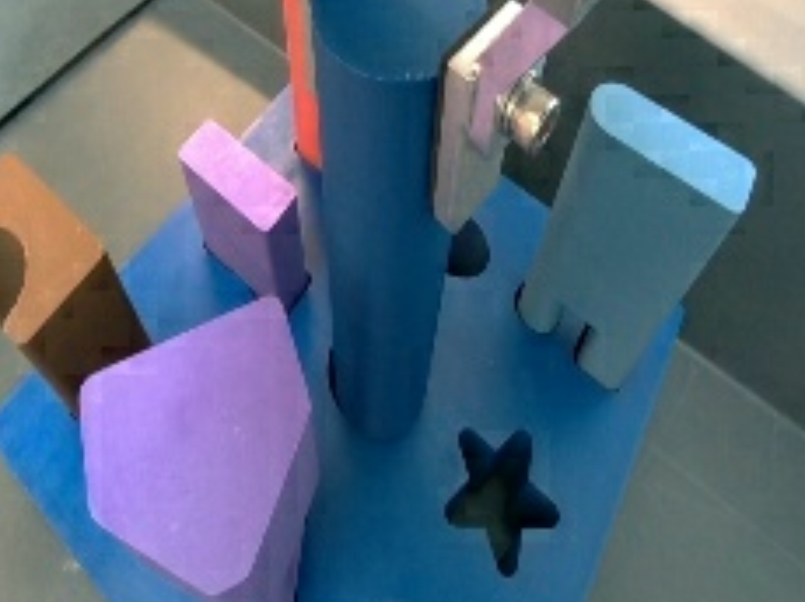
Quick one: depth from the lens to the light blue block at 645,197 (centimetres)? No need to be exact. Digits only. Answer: 18
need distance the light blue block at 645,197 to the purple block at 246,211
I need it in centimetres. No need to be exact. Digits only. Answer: 15
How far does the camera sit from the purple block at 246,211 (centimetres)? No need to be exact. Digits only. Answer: 22
